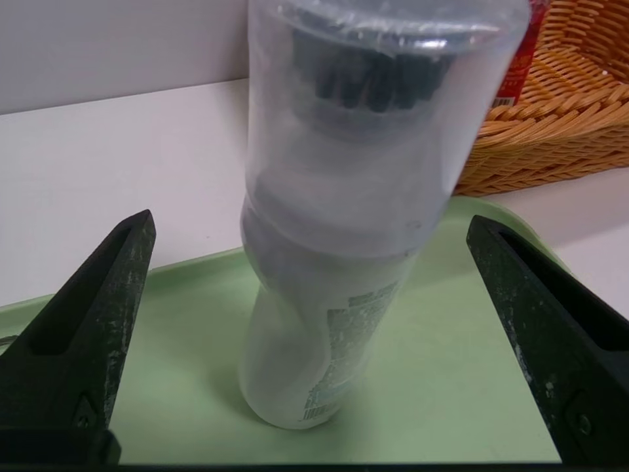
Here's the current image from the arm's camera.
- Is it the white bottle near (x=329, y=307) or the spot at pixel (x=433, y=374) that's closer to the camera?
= white bottle near (x=329, y=307)
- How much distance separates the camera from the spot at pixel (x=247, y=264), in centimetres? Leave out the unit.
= 20.7
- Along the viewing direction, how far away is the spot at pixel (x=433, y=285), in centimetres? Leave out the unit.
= 21.5
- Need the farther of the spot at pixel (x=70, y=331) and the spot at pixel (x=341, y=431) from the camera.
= spot at pixel (x=341, y=431)
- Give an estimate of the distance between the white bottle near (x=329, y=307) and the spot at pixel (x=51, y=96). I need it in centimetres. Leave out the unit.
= 27.8
